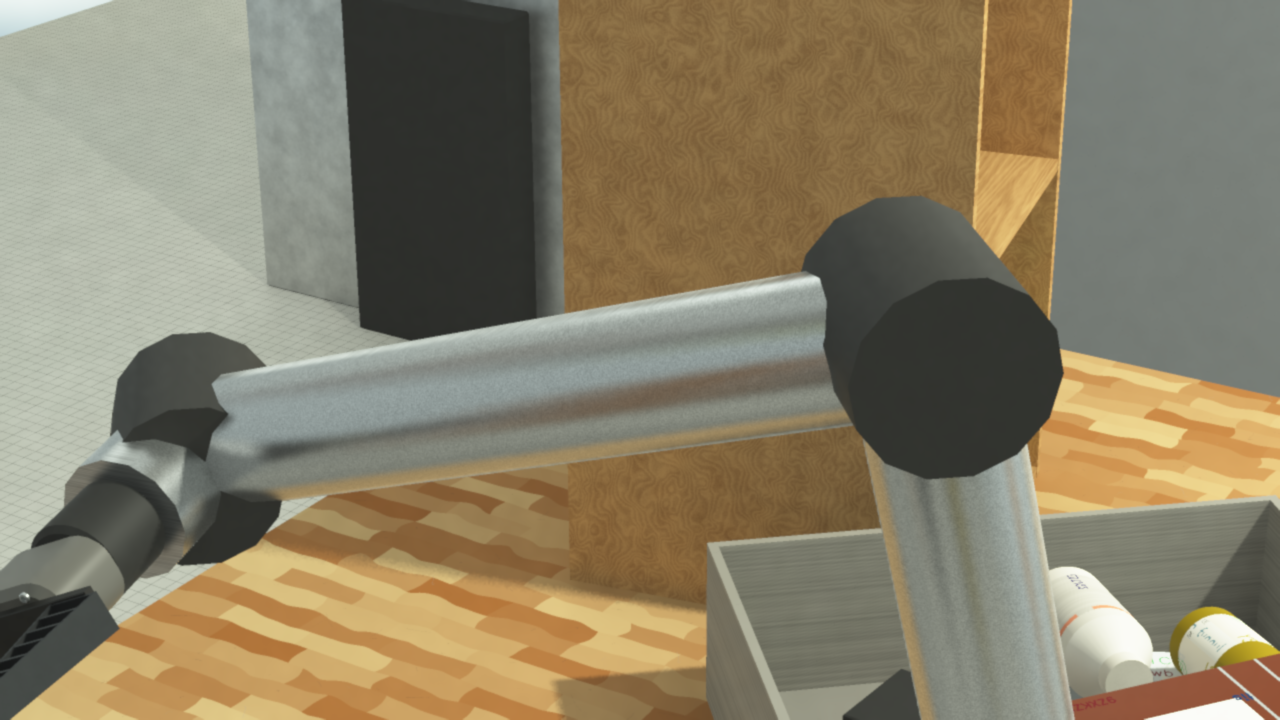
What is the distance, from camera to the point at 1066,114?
11.428ft

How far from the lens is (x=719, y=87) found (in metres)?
1.571

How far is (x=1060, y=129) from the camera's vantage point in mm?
1800

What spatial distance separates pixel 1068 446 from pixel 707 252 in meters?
0.493

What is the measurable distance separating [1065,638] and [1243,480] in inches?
20.50

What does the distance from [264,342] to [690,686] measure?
294.3 cm

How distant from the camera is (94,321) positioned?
456.4cm

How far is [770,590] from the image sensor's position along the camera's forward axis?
158.4cm

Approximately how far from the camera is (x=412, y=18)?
4.189 metres

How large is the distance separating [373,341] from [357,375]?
3404mm

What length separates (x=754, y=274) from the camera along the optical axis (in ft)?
5.299

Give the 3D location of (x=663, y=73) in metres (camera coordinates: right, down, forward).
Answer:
(0.016, -0.192, 1.582)

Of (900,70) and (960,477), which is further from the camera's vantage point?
(900,70)

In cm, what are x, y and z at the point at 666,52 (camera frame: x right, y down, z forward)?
(1.8, -20.6, 157.5)

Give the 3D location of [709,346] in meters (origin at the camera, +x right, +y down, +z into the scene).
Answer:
(0.029, -0.006, 0.969)

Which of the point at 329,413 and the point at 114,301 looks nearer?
the point at 329,413

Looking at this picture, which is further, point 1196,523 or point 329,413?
point 1196,523

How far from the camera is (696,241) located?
1.621m

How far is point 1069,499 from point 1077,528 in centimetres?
28.4

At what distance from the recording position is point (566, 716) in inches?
62.83

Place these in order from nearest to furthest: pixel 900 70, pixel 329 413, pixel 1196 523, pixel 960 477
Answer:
pixel 960 477, pixel 329 413, pixel 900 70, pixel 1196 523

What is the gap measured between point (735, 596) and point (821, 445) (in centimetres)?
18.3

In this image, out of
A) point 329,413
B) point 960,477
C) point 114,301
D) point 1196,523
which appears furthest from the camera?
point 114,301
